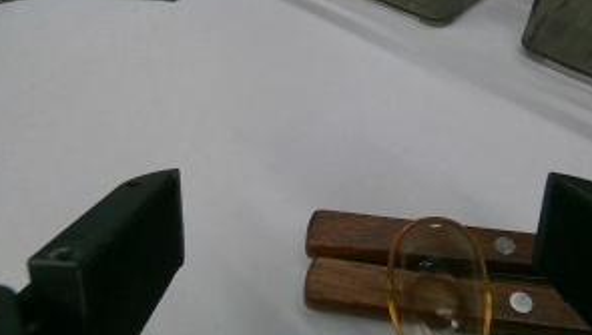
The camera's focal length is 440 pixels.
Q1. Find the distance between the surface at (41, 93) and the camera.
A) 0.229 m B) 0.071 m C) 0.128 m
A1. A

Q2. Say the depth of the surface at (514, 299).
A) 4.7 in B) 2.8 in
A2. A

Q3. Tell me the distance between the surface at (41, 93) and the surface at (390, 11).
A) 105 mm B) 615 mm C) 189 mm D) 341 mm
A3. C

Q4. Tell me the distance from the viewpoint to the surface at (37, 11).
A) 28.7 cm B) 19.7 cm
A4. A

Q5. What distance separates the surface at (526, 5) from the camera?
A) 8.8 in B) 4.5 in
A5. A

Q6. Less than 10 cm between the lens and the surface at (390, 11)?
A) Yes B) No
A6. B

